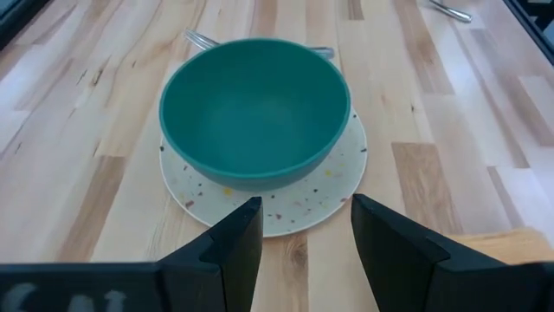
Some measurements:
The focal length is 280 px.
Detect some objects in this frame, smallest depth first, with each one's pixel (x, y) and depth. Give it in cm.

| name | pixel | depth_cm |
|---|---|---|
| white speckled plate | [302, 204] | 24.6 |
| teal bowl | [250, 114] | 28.8 |
| silver fork | [202, 42] | 38.2 |
| silver spoon | [460, 16] | 42.4 |

